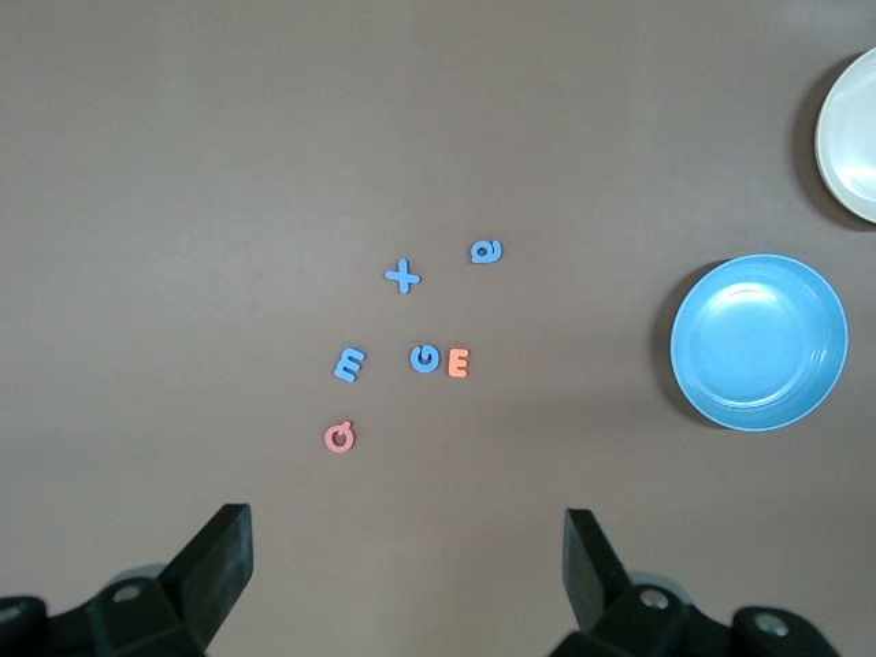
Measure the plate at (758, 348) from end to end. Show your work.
Actual size: about 19.7 cm
Edge pixels: (671, 342), (847, 342)
Size in pixels = 847 - 671 = 176 px
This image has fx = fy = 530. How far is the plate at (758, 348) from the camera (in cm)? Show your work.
Depth = focal length * actual size / size in pixels = 530 * 19.7 / 176 = 59.3 cm
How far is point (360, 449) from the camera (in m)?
0.62
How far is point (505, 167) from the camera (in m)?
0.60
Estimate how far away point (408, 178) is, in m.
0.60
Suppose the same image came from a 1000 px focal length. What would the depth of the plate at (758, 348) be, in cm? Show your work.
Depth = focal length * actual size / size in pixels = 1000 * 19.7 / 176 = 111.9 cm
